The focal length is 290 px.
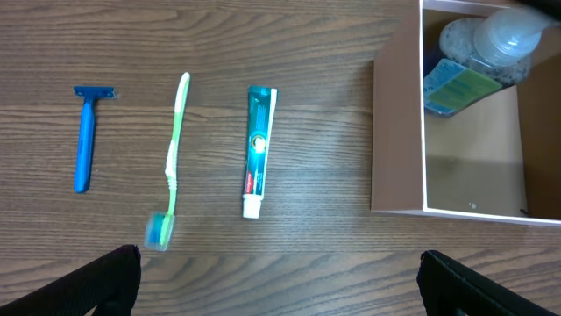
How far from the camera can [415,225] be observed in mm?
311

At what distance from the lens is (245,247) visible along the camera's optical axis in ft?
0.960

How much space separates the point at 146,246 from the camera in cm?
28.1

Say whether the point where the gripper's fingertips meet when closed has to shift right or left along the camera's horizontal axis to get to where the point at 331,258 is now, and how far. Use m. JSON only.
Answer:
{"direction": "right", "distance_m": 0.054}

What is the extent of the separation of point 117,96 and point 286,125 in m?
0.190

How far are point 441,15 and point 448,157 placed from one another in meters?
0.154

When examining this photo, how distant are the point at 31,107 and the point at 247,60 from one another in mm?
239

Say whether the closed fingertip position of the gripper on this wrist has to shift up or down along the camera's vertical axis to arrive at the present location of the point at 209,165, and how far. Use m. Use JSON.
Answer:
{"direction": "up", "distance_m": 0.027}

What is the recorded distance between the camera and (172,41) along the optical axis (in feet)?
1.083

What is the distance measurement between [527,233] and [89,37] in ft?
1.791

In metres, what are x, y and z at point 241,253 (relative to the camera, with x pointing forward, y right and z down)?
(0.291, -0.041, 0.096)

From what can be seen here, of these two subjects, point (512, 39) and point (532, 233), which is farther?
point (532, 233)

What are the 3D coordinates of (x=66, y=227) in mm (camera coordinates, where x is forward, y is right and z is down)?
(282, -216, 69)

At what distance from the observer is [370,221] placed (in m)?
0.308

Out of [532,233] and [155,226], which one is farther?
[532,233]

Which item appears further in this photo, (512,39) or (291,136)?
(291,136)

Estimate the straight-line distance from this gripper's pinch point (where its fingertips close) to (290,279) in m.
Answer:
0.215

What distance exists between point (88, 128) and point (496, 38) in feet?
1.239

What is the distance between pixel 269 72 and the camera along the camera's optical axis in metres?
0.332

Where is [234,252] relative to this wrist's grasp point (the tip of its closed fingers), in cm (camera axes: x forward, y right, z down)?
(19.5, -4.7, 6.2)

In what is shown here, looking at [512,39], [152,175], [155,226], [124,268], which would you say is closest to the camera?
[124,268]

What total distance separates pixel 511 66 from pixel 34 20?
1.605 ft

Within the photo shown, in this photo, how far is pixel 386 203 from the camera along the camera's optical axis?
279mm

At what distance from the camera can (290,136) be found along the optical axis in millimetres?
319

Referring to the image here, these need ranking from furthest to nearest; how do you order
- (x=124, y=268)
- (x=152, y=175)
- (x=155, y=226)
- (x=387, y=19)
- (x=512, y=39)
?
1. (x=387, y=19)
2. (x=152, y=175)
3. (x=155, y=226)
4. (x=512, y=39)
5. (x=124, y=268)

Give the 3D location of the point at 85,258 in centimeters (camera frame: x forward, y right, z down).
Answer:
(27.8, -19.4, 9.8)

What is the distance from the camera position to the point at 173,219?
29.1 cm
